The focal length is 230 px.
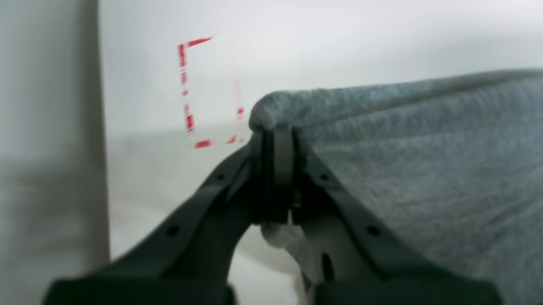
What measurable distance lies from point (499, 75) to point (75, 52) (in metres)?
0.613

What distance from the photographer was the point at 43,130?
394 mm

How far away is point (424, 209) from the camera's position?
8.36 inches

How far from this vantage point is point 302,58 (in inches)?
11.21

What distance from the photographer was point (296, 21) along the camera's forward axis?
0.956 feet

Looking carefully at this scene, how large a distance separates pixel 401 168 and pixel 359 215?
0.179 m

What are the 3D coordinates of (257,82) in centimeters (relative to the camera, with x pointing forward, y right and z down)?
(29.7, -2.4, -9.3)

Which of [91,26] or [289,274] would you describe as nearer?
[289,274]

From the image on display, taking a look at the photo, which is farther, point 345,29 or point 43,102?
point 43,102

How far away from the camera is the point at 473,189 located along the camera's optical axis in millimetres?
209

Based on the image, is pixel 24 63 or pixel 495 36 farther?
pixel 24 63

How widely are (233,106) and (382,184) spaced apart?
199 millimetres

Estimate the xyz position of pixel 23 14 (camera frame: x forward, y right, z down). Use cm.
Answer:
(36.7, -41.7, -23.3)

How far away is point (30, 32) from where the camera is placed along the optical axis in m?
0.374

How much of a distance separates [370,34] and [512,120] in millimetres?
163

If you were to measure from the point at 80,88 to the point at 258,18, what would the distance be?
352mm

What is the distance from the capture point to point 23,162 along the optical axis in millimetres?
379

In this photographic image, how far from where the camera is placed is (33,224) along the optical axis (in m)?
0.381

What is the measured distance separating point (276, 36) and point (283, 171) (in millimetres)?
260

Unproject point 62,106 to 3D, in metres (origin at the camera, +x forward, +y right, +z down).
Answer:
(0.404, -0.380, -0.086)

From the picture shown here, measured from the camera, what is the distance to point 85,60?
40.9 cm
